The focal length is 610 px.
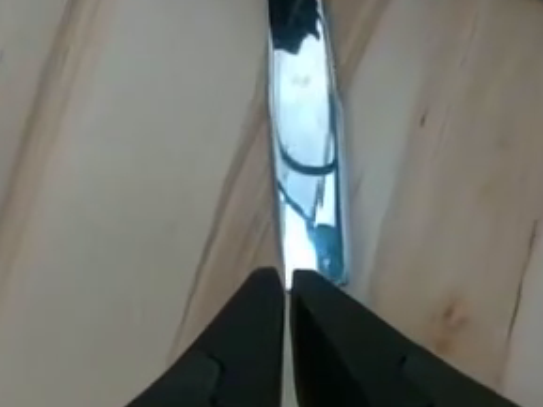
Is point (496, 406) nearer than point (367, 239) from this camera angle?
Yes

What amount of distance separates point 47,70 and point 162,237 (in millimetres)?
56

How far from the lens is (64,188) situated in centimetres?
16.0

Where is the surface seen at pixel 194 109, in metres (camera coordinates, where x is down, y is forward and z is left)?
(-0.026, 0.164, 0.021)

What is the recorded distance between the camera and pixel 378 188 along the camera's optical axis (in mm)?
167

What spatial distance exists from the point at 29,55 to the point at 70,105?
0.018m

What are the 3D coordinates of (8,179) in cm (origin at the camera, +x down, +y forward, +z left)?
(-0.7, 15.9, 7.1)

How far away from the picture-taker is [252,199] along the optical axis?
0.164 metres

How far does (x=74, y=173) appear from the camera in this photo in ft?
0.526

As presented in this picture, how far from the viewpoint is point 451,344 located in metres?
0.166

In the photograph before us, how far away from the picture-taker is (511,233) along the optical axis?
169mm

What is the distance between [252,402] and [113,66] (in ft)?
0.407

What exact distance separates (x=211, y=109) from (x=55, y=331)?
0.072 meters

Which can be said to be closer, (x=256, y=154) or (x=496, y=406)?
(x=496, y=406)

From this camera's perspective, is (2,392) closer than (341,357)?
No

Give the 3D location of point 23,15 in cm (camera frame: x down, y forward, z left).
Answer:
(-5.2, 16.2, 6.9)

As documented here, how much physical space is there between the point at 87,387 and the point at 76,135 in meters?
0.067

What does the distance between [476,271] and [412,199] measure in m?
0.026

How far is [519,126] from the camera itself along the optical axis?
172mm

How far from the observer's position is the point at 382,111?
0.169 metres

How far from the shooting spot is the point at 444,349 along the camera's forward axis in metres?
0.165
